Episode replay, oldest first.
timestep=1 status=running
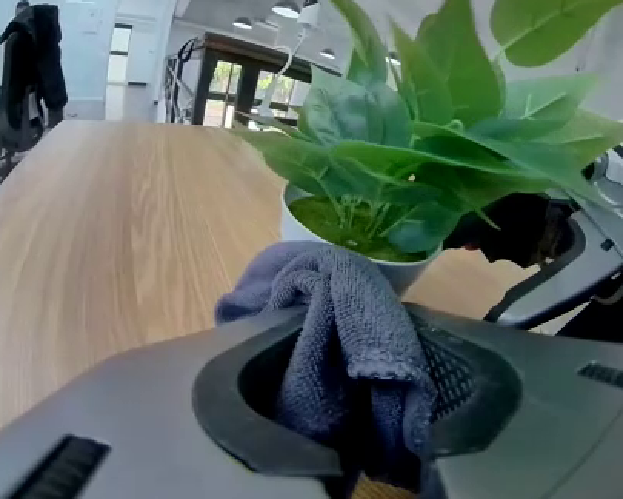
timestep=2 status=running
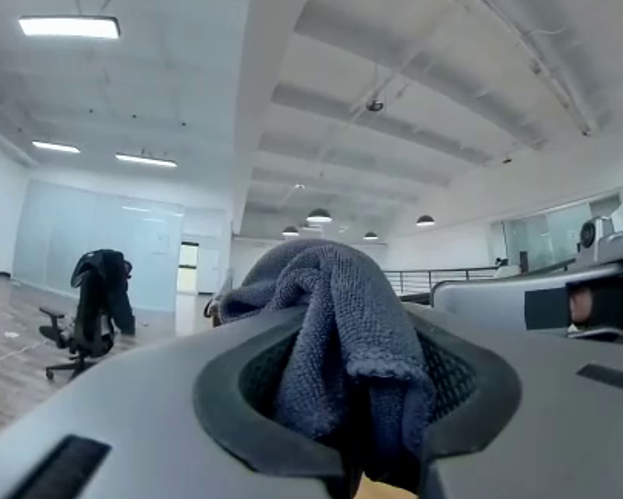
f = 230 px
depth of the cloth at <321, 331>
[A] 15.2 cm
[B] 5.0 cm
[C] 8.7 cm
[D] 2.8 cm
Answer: C
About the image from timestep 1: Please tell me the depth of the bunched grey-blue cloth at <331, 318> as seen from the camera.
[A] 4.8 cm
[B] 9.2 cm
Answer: B
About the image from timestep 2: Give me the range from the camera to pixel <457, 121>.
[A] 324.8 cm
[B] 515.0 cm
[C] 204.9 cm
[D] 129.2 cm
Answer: A
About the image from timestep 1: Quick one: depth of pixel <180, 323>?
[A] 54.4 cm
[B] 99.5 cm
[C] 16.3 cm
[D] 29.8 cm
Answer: C
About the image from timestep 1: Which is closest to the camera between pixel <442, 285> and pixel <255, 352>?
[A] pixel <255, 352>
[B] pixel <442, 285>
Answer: A
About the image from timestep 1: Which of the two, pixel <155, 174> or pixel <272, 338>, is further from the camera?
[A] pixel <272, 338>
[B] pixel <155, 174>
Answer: B
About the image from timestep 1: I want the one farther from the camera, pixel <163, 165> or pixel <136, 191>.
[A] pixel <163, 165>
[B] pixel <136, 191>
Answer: A
